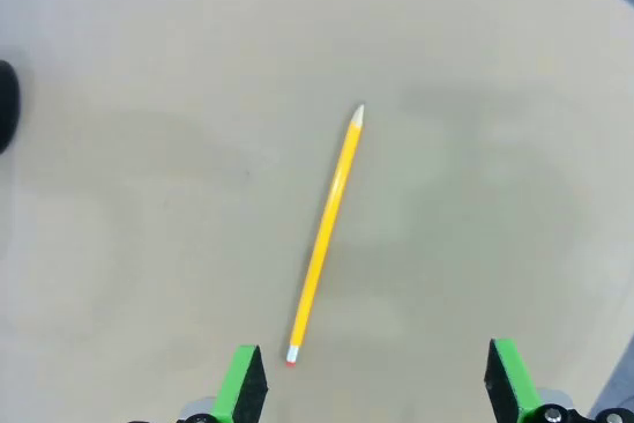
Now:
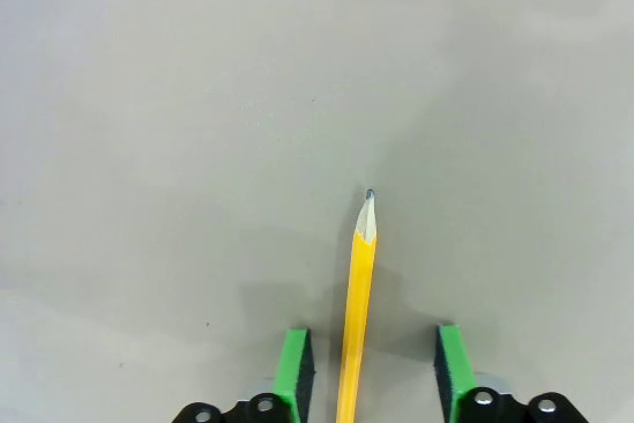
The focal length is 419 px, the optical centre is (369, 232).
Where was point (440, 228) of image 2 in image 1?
[395, 131]
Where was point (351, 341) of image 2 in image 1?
[335, 190]
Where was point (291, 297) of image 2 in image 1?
[307, 158]
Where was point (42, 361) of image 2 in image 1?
[97, 199]
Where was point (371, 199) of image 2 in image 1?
[363, 105]
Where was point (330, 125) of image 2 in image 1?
[351, 68]
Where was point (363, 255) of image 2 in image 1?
[353, 133]
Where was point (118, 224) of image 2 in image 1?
[219, 97]
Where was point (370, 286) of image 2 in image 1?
[353, 155]
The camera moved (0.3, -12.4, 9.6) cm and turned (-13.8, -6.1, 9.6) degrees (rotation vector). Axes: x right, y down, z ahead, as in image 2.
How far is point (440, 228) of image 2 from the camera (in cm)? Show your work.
Match in image 1: (395, 131)
Lens distortion: small
Without the rotation = (395, 131) rotated by (13.8, 6.1, -9.6) degrees = (417, 6)
Disparity in y = 6 - 228 = -222 px
Pixels from centre = 6 - 232 = -226 px
Depth = (focal length * move down - pixels from centre * move ahead) / disparity = (419 * (-12.4) - (-226) * 9.6) / (-222) = (-5195.6 - (-2169.6)) / (-222) = -3026 / (-222) = 13.6 cm
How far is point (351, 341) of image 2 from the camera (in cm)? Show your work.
Match in image 1: (335, 190)
Lens distortion: small
Without the rotation = (335, 190) rotated by (13.8, 6.1, -9.6) degrees = (363, 87)
Disparity in y = 87 - 341 = -254 px
Pixels from centre = 87 - 232 = -145 px
Depth = (focal length * move down - pixels from centre * move ahead) / disparity = (419 * (-12.4) - (-145) * 9.6) / (-254) = (-5195.6 - (-1392)) / (-254) = -3803.6 / (-254) = 15.0 cm
